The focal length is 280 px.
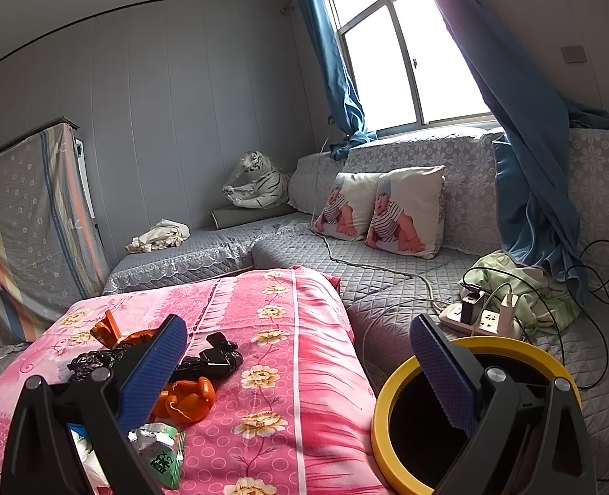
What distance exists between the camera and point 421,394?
31.5cm

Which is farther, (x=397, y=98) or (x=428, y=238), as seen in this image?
(x=397, y=98)

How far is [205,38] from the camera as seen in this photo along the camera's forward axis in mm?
2050

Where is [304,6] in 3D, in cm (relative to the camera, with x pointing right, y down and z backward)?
(0.8, -209.9, -174.5)

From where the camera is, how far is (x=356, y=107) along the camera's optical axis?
187.4 cm

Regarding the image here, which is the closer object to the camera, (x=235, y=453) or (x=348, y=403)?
(x=235, y=453)

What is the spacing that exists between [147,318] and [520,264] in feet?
2.961

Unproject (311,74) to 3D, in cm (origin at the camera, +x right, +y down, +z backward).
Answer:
(7.9, -172.5, -237.8)

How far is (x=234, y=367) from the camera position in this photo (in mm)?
328

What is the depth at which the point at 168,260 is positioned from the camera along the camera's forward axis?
59.16 inches

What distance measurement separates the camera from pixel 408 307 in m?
0.657

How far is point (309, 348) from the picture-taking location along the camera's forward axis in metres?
0.384

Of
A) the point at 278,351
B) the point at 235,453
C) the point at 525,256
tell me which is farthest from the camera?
the point at 525,256

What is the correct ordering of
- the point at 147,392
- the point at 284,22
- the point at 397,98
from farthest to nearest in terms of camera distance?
the point at 284,22 > the point at 397,98 > the point at 147,392

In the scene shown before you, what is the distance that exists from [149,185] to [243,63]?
1509mm

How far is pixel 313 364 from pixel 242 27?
311.3 centimetres

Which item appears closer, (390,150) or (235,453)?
(235,453)

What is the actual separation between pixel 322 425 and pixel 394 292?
55.3 centimetres

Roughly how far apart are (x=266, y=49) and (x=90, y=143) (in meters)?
1.989

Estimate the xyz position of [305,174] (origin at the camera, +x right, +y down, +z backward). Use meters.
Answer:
(0.012, -0.615, -2.272)

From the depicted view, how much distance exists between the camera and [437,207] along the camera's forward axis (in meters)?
0.993

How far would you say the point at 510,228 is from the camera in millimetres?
692

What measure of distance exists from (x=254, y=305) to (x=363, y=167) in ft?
4.317
